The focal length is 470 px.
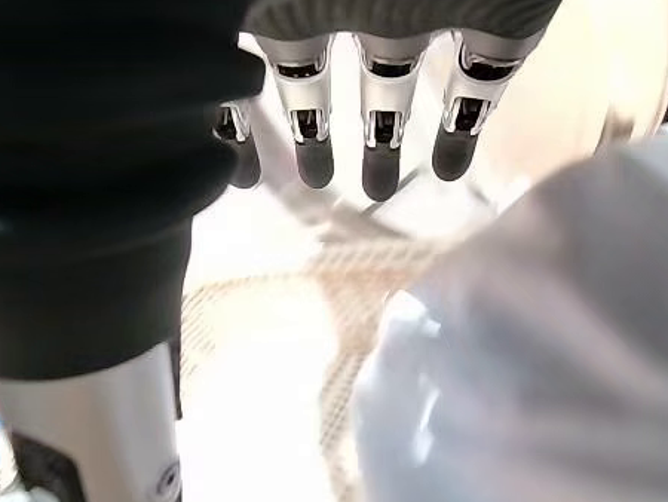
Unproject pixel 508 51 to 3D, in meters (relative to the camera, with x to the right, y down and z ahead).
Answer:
(0.039, -0.044, 0.111)

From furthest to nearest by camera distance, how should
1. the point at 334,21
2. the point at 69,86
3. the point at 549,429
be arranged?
1. the point at 549,429
2. the point at 334,21
3. the point at 69,86

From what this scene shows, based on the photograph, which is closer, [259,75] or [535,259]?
[259,75]

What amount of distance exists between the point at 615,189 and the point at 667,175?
15mm

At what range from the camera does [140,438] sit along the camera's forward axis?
73mm

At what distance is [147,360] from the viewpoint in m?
0.068

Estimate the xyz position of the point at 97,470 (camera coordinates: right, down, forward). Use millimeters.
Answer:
(-38, 35, 71)

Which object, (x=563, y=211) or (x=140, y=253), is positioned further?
(x=563, y=211)

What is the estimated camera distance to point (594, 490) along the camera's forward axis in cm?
11.3

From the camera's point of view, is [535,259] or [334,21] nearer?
[334,21]

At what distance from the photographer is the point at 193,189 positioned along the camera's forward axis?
0.203ft

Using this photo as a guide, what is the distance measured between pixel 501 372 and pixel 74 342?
4.36 inches

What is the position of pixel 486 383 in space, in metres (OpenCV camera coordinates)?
(0.043, 0.038, 0.131)

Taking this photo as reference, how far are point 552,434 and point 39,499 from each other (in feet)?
0.383

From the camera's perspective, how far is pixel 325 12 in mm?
81

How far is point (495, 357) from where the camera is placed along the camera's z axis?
0.135 metres

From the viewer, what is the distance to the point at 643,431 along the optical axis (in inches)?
4.59

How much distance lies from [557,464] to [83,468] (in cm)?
11.0

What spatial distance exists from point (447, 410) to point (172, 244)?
9.7 cm

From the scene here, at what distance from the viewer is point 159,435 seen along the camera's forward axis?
7.6 cm

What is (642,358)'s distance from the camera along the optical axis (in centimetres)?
12.6

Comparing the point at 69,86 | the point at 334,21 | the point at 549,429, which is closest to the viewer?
the point at 69,86
